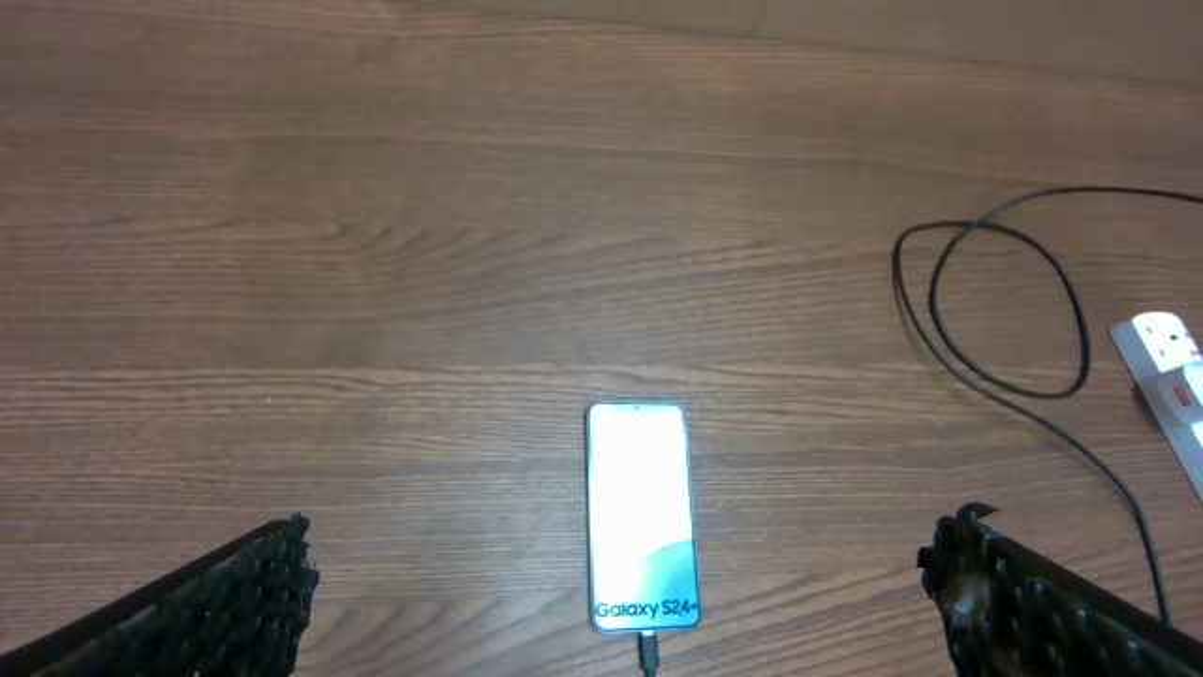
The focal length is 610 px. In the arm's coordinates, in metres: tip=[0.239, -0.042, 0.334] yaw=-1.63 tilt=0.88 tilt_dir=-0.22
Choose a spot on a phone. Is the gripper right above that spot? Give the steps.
Phone: pixel (645, 585)
Spot straight below the gripper: (498, 591)
Error right in the image ≈ 0.099 m
Error up in the image ≈ 0.005 m
Image right, in the arm's axes = (cos(yaw), sin(yaw)) = (cos(-1.63), sin(-1.63)) = (-0.059, -0.998)
Image up, in the arm's axes = (-sin(yaw), cos(yaw)) = (0.998, -0.059)
Move = error right * image right + error up * image up = 0.099 * (-0.059, -0.998) + 0.005 * (0.998, -0.059) = (-0.001, -0.099) m
Target = tip + move = (0.239, -0.042) + (-0.001, -0.099) = (0.238, -0.141) m
Distance to move = sqrt((-0.001)^2 + (-0.099)^2) = 0.099 m
Lined up (within 0.02 m)? 0.099 >= 0.02, so no
